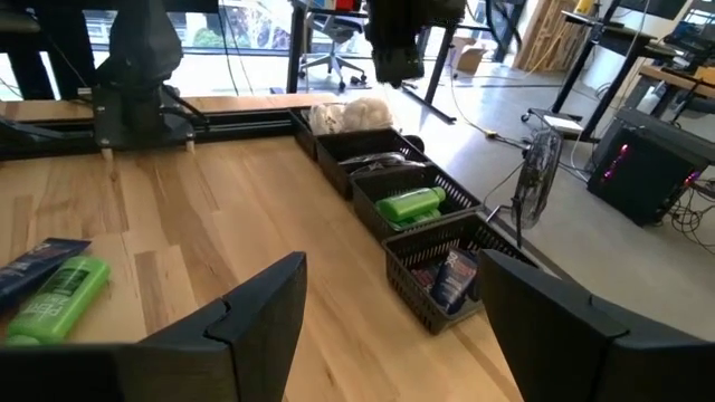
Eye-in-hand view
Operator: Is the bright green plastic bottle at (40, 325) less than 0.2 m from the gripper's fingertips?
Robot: No
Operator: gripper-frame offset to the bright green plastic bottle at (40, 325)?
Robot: 0.26 m to the left, 0.13 m down, 0.13 m forward
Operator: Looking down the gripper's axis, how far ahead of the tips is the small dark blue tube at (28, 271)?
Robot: 0.18 m
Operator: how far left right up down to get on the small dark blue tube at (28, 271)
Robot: 0.31 m to the left, 0.11 m down
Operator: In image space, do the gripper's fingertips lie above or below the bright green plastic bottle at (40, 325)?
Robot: Above
